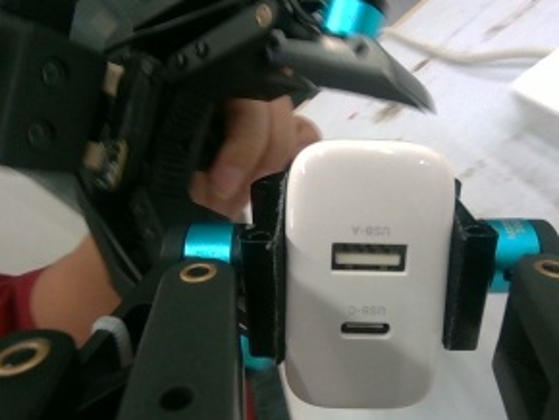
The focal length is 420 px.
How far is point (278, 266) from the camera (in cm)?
8.9
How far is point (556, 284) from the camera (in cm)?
7.3
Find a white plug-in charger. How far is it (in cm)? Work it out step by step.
Position in the image: (371, 187)
Edge pixels: (370, 141), (370, 407)
Span in the image = 407 − 141 = 266 px
True span ≈ 6.1 cm
Depth = focal length × true span ÷ span in the image = 420 × 6.1 ÷ 266 = 9.6 cm
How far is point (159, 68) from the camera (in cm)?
15.1
